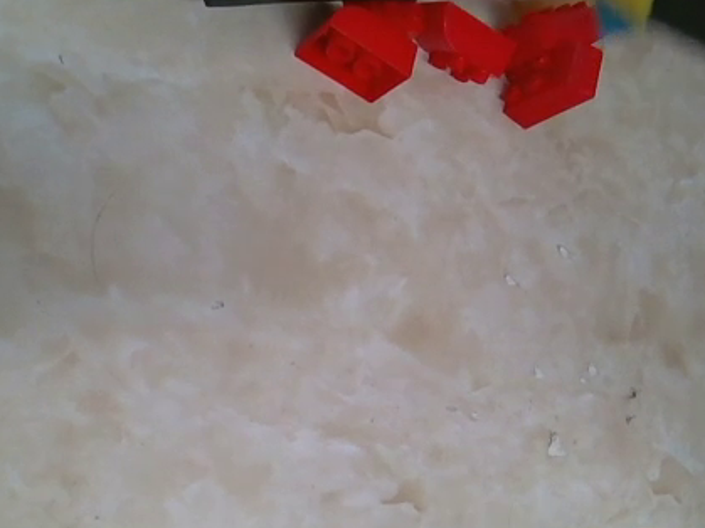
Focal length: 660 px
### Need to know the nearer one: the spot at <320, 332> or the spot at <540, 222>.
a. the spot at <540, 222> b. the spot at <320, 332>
b. the spot at <320, 332>

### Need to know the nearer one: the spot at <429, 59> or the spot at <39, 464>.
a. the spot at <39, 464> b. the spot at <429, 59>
a. the spot at <39, 464>

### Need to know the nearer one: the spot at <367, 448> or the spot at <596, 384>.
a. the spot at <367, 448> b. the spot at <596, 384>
a. the spot at <367, 448>

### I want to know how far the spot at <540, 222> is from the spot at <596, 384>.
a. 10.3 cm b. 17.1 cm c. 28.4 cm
a. 10.3 cm

